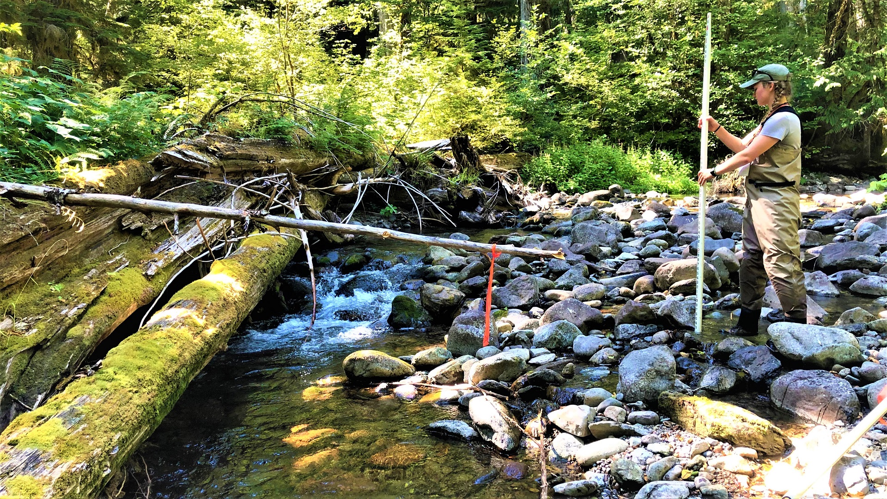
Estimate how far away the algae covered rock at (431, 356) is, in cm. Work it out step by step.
Endpoints: (412, 364), (451, 352)
True size ~ 38.7 cm
Size in pixels = sqrt((451 - 412)**2 + (364 - 352)**2) = 41 px
Focal length ~ 530 px
Depth = focal length * true size / size in pixels = 530 * 38.7 / 41 = 500.3 cm
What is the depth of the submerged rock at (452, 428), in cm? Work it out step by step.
Endpoints: (426, 425), (478, 436)
True size ~ 37.4 cm
Size in pixels = sqrt((478 - 426)**2 + (436 - 425)**2) = 53 px
Depth = focal length * true size / size in pixels = 530 * 37.4 / 53 = 374.0 cm
